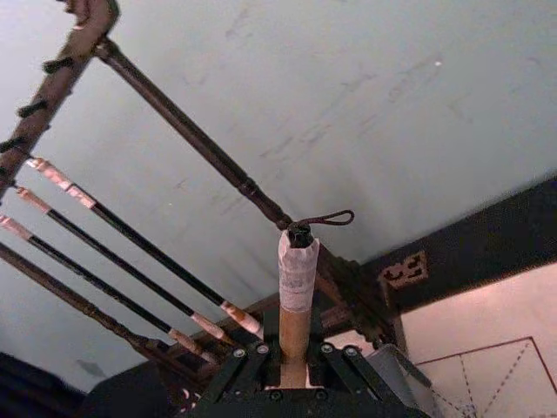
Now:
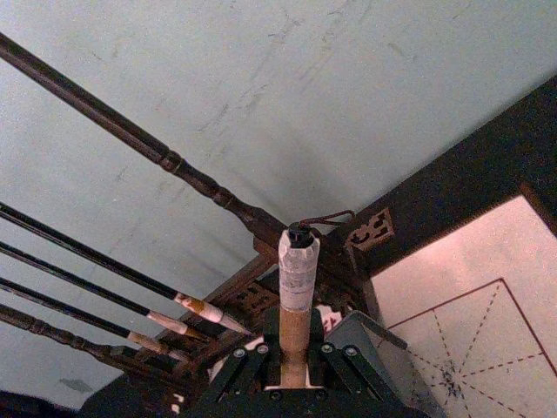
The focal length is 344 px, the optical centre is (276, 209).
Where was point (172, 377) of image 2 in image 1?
[197, 376]
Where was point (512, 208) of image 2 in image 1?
[547, 273]
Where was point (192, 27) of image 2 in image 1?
[275, 68]
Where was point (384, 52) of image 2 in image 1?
[443, 111]
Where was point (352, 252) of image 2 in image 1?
[385, 288]
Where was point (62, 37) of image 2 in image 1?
[161, 61]
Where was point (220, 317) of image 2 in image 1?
[257, 329]
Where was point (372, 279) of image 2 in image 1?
[403, 316]
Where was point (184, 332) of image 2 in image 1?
[220, 336]
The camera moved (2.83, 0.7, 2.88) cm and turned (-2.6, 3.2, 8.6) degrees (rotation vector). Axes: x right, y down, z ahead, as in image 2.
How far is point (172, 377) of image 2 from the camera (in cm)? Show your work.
In image 1: (197, 376)
Lens distortion: small
Without the rotation = (197, 376) rotated by (2.6, -3.2, -8.6) degrees = (203, 370)
Parallax in x = 203 - 172 = 31 px
Pixels from centre = 203 - 276 = -73 px
Depth = (focal length * move right - pixels from centre * move ahead) / parallax = (344 * 2.83 - (-73) * 2.88) / 31 = (973.52 - (-210.24)) / 31 = 1183.76 / 31 = 38.2 cm
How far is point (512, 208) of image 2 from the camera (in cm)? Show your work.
In image 1: (547, 273)
Lens distortion: small
Without the rotation = (547, 273) rotated by (2.6, -3.2, -8.6) degrees = (521, 217)
Parallax in x = 521 - 512 = 9 px, too small to triangulate
Depth by eye ≈ 24.0 cm
